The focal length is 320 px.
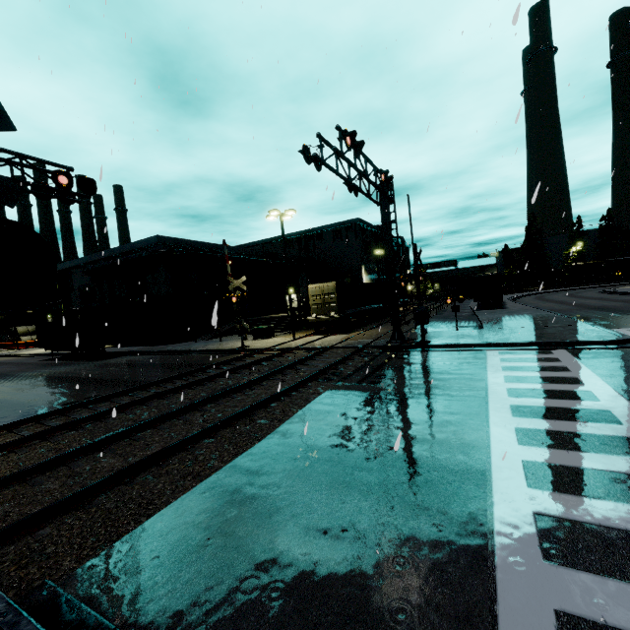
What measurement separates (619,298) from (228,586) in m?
44.3

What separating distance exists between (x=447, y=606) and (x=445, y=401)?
5.95 m

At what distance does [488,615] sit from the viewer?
2.91m

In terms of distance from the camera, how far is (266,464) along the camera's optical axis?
612 centimetres

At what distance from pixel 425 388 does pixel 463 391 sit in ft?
3.52

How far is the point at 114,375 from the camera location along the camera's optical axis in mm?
17922

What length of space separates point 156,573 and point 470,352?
13807 mm

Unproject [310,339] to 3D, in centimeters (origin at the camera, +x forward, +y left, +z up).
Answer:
(2336, 33, -179)

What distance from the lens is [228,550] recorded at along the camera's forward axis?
13.2 ft

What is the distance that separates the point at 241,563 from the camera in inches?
150

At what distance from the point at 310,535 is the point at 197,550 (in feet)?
4.83

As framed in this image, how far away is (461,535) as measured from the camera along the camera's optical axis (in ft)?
12.8

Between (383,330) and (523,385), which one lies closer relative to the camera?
(523,385)

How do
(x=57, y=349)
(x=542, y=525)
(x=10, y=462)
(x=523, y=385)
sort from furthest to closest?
(x=57, y=349) → (x=523, y=385) → (x=10, y=462) → (x=542, y=525)

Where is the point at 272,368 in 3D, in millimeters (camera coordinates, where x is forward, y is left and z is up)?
(15281, 2077, -2603)

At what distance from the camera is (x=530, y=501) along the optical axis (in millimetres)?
4348

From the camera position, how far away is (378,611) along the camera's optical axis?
3053mm

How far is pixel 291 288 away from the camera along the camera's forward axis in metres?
41.1

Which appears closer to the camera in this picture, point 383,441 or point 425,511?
point 425,511

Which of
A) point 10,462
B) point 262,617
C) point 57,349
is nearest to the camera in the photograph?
point 262,617

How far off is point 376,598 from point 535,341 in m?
14.2

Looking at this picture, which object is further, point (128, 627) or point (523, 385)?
point (523, 385)

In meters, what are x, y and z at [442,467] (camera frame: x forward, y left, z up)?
(5.40, -2.19, -2.61)
